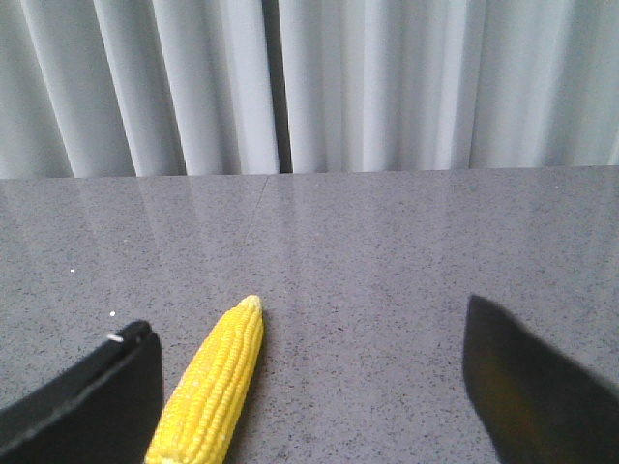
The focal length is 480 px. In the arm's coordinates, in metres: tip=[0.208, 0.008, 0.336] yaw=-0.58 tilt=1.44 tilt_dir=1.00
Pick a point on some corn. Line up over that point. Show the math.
Corn: pixel (200, 415)
Spot straight below the gripper: below the image
Error right in the image ≈ -0.092 m
Error up in the image ≈ 0.132 m
Image right, in the arm's axes = (cos(yaw), sin(yaw)) = (cos(-0.58), sin(-0.58)) = (0.836, -0.548)
Image up, in the arm's axes = (-sin(yaw), cos(yaw)) = (0.548, 0.836)
Move = error right · image right + error up · image up = -0.092 · (0.836, -0.548) + 0.132 · (0.548, 0.836) = (-0.005, 0.161) m
Target = tip + move = (0.208, 0.008) + (-0.005, 0.161) = (0.203, 0.169) m
Length of the move = √((-0.005)² + 0.161²) = 0.161 m
Already lined up (within 0.02 m)? 0.161 ≥ 0.02, so no
